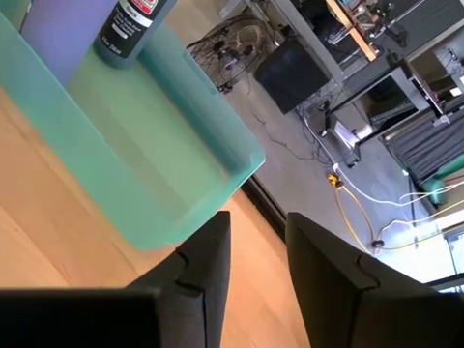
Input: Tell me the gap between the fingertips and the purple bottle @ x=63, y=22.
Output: about 8.7 in
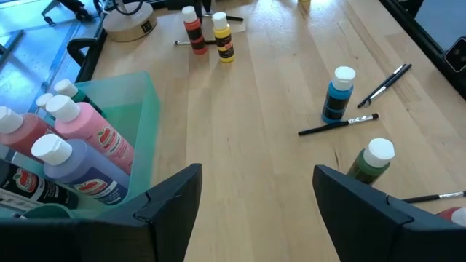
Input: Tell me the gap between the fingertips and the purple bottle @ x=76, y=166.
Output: about 9.2 in
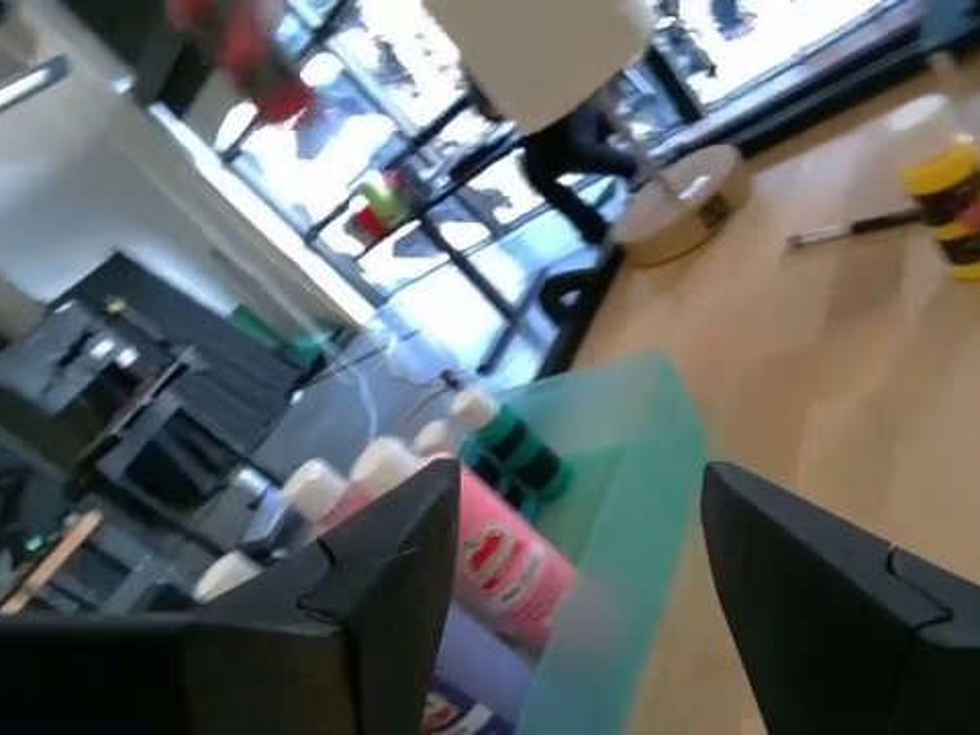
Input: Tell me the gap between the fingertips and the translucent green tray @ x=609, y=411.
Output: about 13.5 in
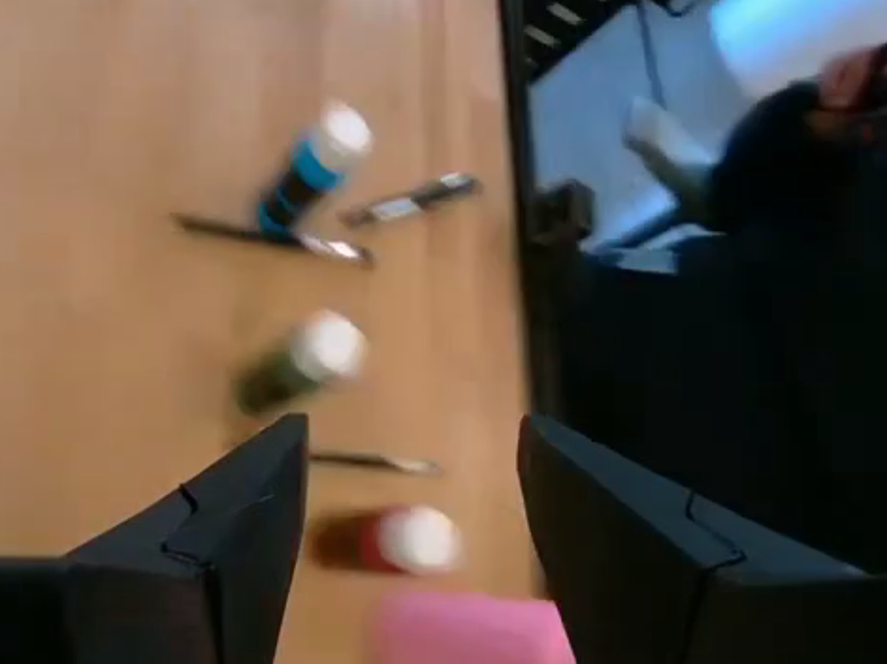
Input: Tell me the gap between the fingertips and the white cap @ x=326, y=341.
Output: about 6.7 in
